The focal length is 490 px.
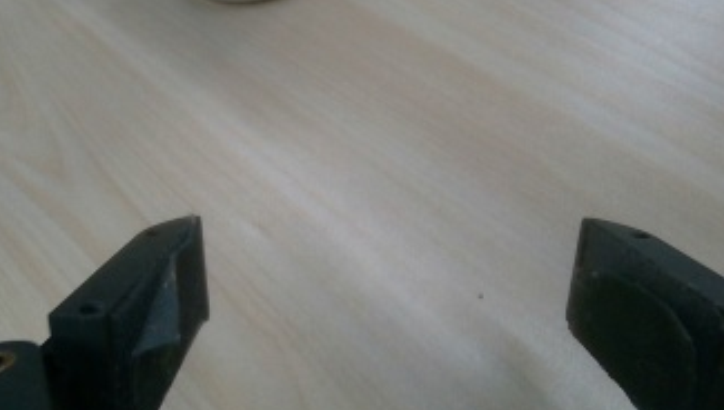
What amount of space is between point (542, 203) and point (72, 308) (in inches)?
5.06

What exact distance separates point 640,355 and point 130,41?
0.207 meters

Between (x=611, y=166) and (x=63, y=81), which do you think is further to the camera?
(x=63, y=81)

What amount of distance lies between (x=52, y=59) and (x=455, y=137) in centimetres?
16.8

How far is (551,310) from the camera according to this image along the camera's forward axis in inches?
5.26

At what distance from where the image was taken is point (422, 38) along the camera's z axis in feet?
0.614

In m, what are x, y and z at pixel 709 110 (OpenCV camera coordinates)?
(0.114, -0.031, 0.163)

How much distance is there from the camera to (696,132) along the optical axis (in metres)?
0.159

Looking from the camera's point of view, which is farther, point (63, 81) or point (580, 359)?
point (63, 81)

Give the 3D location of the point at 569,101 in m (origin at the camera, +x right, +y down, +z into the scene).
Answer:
(0.070, -0.035, 0.168)

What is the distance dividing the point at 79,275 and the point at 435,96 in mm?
131

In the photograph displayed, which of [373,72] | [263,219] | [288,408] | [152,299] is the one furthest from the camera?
[373,72]

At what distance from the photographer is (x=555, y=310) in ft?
0.438

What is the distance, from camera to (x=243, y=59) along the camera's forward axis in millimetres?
188

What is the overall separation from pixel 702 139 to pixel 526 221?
0.065 meters

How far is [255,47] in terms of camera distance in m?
0.191

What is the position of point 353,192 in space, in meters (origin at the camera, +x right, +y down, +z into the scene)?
(-0.003, -0.004, 0.155)

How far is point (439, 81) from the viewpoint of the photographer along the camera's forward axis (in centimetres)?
17.6

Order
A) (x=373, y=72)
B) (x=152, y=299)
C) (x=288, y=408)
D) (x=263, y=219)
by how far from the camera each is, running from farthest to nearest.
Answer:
(x=373, y=72) → (x=263, y=219) → (x=288, y=408) → (x=152, y=299)

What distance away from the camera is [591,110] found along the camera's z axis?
0.543ft

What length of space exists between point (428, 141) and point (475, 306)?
5.7 cm

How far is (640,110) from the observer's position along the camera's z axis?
164mm

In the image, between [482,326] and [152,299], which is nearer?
[152,299]
